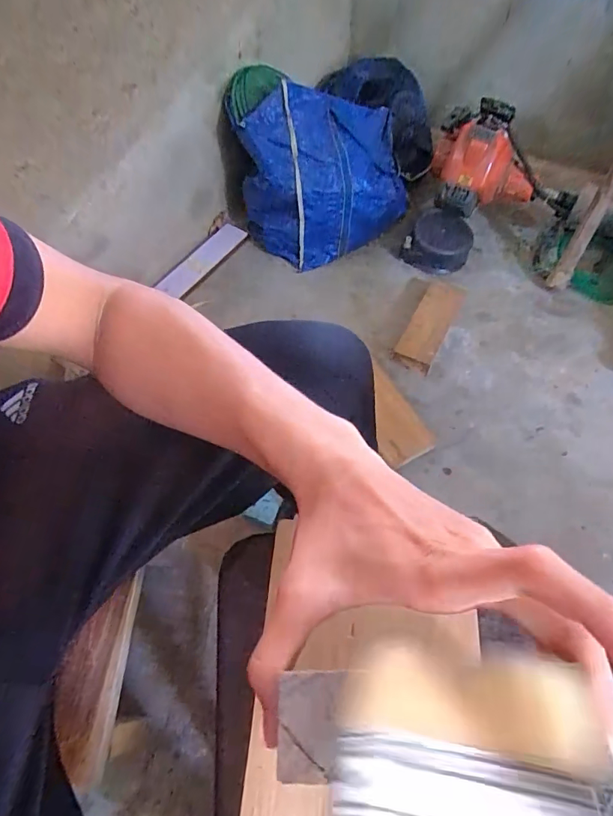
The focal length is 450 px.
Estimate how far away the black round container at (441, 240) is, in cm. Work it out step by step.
Edges: (405, 237), (466, 262)
Actual span ≈ 16.6 cm
Span in the image = √((466 − 405)² + (262 − 237)²) = 66 px
Depth = focal length × actual span / span in the image = 450 × 16.6 / 66 = 113.2 cm
